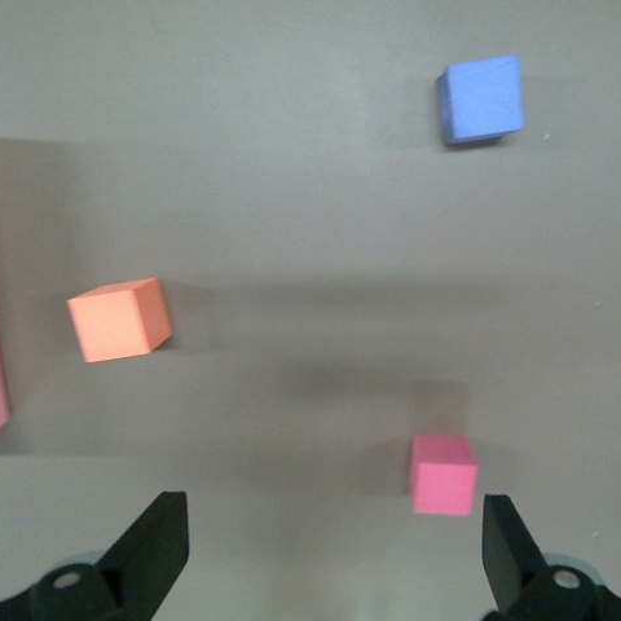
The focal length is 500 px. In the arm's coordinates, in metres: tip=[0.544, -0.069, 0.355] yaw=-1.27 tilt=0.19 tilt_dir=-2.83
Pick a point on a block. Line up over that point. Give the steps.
Block: at (122, 320)
Spot straight below the gripper: (357, 278)
Offset right in the picture ≈ -0.214 m
Offset up in the picture ≈ -0.022 m
Picture right, in the arm's axes = (cos(yaw), sin(yaw)) = (cos(-1.27), sin(-1.27)) = (0.296, -0.955)
Picture up, in the arm's axes = (-sin(yaw), cos(yaw)) = (0.955, 0.296)
Move = offset right × picture right + offset up × picture up = -0.214 × (0.296, -0.955) + (-0.022) × (0.955, 0.296) = (-0.084, 0.198) m
Goal = tip + move = (0.544, -0.069) + (-0.084, 0.198) = (0.460, 0.129) m
Distance to move = √((-0.084)² + 0.198²) = 0.215 m
Already lined up (within 0.02 m)? 0.215 ≥ 0.02, so no
